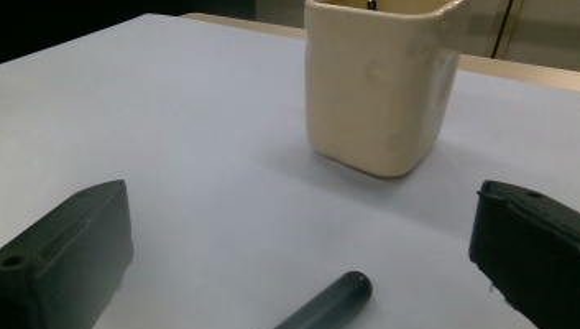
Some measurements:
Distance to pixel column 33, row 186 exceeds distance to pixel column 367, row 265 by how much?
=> 6.3 centimeters
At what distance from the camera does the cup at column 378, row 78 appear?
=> 20.2 centimeters
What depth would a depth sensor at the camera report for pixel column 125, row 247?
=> 8.2 centimeters
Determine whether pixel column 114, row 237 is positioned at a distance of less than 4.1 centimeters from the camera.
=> no
